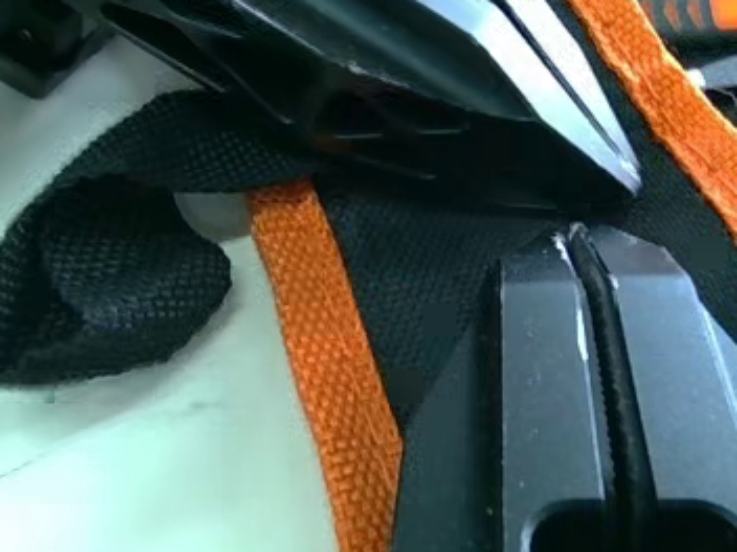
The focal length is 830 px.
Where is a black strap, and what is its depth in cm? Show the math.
Position in the image: (101, 285)
Opposite edges: (30, 383), (231, 103)
Span in pixels = sqrt((231 - 30)^2 + (383 - 103)^2) = 345 px
Actual span ≈ 4.1 cm
Depth = focal length * actual span / span in pixels = 830 * 4.1 / 345 = 9.9 cm
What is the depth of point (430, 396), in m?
0.07
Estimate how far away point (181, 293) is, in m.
0.10
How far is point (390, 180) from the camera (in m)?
0.11
